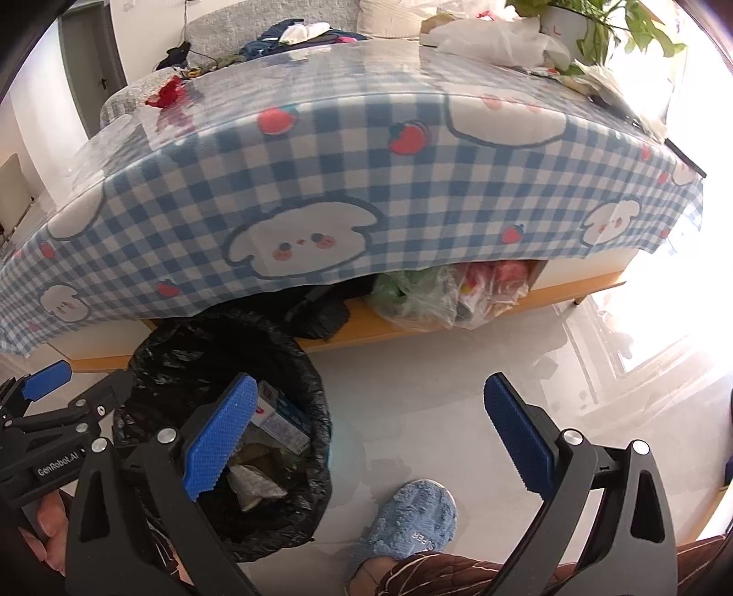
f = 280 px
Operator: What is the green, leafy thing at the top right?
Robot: It is a potted plant.
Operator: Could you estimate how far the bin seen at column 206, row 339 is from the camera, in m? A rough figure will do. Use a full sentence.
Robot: The bin seen at column 206, row 339 has a depth from the camera of 0.31 m.
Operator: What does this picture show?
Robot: It shows a gripper's view of a home interior, with a cloth-covered table and a black-lined bin on the floor in front of it.
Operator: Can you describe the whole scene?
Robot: A table covered with a blue and white checked cloth stands on a shiny, pale tiled floor, with plastic bags on a shelf beneath it and a leafy plant on top. In front of it is a bin lined with a black bag, and a person's slippered foot is nearby. Gripper jaws with blue pads reach in from the bottom of the view.
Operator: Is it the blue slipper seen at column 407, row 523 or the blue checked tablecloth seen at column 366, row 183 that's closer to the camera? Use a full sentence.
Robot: Measured from the camera, the closer of the blue slipper seen at column 407, row 523 and the blue checked tablecloth seen at column 366, row 183 is the blue checked tablecloth.
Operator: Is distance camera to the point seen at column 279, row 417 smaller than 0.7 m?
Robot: Yes.
